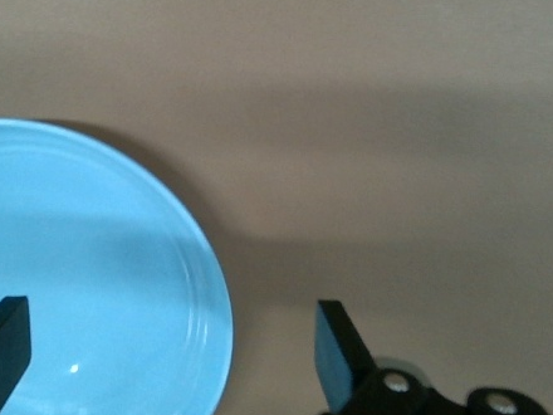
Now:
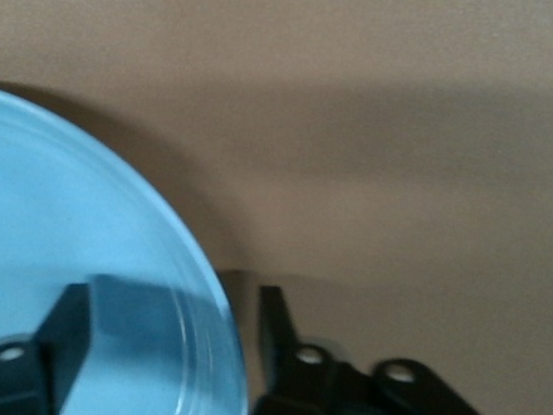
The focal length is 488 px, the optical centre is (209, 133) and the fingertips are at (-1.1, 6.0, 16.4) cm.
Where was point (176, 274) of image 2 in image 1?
[171, 228]
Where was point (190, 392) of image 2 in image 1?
[196, 309]
